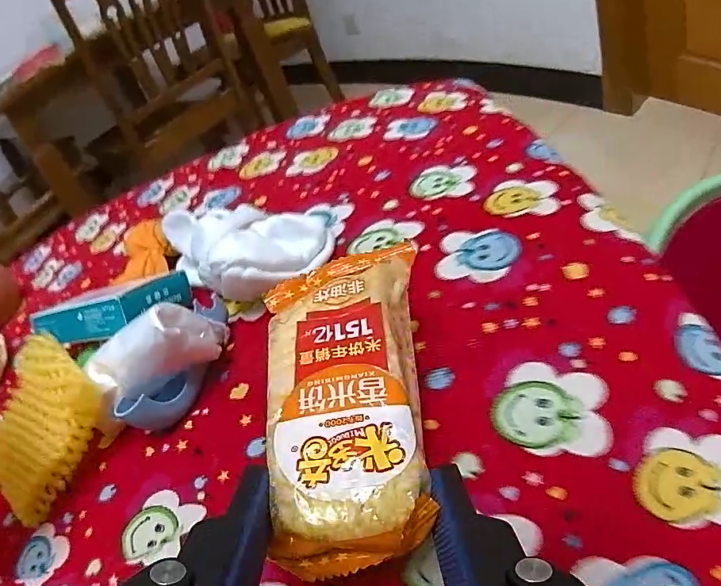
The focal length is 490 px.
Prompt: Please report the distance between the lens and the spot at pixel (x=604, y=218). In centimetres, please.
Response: 21.0 centimetres.

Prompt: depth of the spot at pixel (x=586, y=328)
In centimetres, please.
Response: It's 16.9 centimetres away.

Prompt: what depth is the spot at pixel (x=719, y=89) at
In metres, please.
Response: It's roughly 1.210 metres from the lens.

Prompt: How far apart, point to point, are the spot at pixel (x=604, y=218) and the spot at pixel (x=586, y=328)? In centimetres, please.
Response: That's roughly 7.2 centimetres.

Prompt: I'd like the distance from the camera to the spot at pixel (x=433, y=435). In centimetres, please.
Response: Around 15.7 centimetres.

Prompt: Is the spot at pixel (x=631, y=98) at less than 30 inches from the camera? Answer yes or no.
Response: no

